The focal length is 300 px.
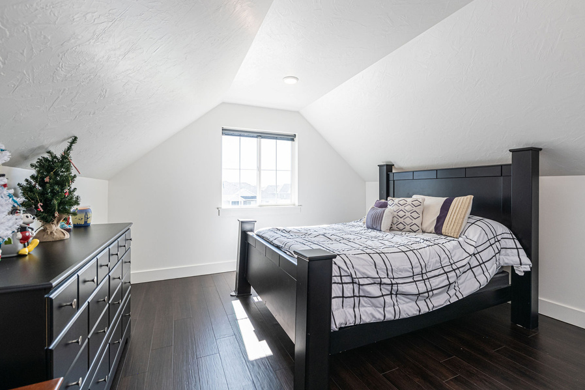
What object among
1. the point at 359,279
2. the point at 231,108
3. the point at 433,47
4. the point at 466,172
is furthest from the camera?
the point at 231,108

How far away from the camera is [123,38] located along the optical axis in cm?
129

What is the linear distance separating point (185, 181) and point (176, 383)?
2.65m

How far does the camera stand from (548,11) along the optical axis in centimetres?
160

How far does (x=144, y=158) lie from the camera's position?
151 inches

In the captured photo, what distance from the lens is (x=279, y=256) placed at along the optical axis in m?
2.21

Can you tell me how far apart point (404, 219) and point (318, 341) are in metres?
1.83

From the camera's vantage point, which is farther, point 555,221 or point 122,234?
point 555,221

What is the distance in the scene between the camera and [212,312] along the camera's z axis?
9.32 feet

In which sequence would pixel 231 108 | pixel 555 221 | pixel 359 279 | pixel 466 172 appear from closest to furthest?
pixel 359 279
pixel 555 221
pixel 466 172
pixel 231 108

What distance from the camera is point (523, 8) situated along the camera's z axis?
1.67m

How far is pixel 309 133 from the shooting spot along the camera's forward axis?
4.68 meters

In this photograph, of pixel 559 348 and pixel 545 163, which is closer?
pixel 559 348

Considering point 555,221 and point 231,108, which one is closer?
point 555,221

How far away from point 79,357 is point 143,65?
55.1 inches

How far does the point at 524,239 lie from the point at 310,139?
10.1 ft

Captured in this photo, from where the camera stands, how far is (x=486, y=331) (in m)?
2.41

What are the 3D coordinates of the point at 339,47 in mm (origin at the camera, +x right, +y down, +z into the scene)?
(396, -1221, 2439)

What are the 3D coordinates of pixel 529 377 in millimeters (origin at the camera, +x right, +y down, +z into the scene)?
(1490, 1145, 1787)

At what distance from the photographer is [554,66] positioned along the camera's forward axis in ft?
5.98

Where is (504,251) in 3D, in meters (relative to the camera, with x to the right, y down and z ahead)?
(1.82, 0.48, 2.45)

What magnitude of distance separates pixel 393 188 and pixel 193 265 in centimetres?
292

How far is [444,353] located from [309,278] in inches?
52.1
